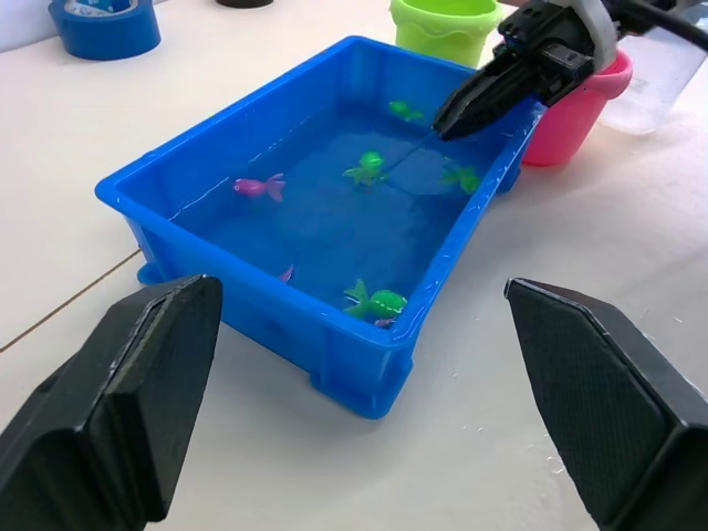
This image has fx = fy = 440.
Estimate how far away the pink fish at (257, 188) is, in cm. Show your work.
Actual span ≈ 3.6 cm
Edges: (233, 188), (282, 188)
Span in pixels = 282 - 233 = 49 px
Depth = focal length × actual span / span in pixels = 440 × 3.6 / 49 = 32.3 cm
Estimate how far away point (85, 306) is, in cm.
27.5
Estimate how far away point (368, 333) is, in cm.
18.4
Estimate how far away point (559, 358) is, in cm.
7.7
